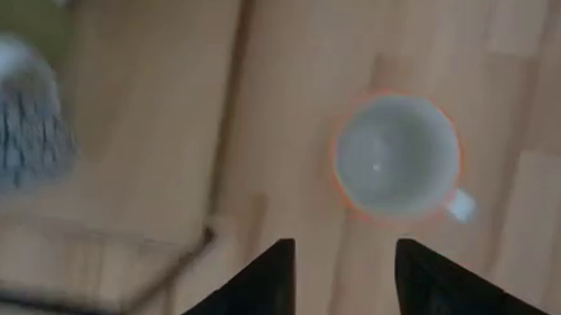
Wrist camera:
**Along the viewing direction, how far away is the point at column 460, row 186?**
35.7 cm, roughly.

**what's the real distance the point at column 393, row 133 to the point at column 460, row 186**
approx 11.4 cm

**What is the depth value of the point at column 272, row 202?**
Roughly 37.0 cm.

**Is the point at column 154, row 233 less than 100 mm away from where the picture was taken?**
no

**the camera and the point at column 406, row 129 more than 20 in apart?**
no

